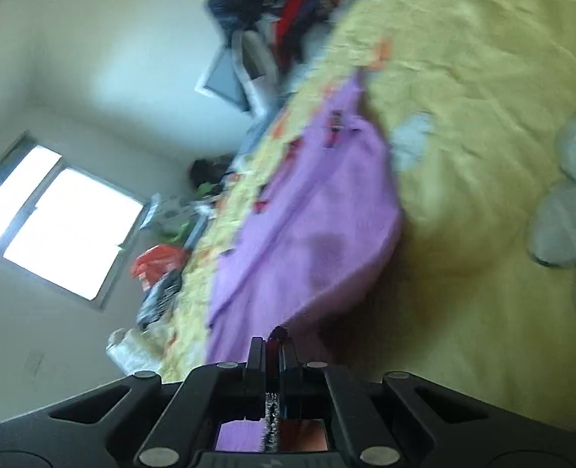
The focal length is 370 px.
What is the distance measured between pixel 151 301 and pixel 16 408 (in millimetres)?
1370

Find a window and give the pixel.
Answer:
(49, 219)

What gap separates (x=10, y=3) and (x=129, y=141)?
1.900 metres

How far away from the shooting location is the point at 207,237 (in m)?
1.236

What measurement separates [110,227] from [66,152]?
0.960 meters

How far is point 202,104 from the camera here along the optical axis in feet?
10.216

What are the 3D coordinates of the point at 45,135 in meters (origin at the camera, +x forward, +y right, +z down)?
(3.024, -2.330, -0.999)

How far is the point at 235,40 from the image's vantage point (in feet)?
6.964

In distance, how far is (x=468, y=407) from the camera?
0.068 m

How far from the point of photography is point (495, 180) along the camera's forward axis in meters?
0.183

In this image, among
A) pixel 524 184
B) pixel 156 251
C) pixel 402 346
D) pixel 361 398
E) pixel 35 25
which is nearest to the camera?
pixel 361 398

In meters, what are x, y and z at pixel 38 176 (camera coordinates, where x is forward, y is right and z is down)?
(2.809, -2.214, -0.553)

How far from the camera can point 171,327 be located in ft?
3.506

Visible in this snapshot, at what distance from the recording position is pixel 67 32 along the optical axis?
8.410ft

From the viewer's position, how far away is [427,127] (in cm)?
27.4

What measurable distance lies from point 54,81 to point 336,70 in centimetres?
350.9

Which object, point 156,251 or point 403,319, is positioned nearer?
point 403,319

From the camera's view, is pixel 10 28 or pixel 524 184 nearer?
pixel 524 184
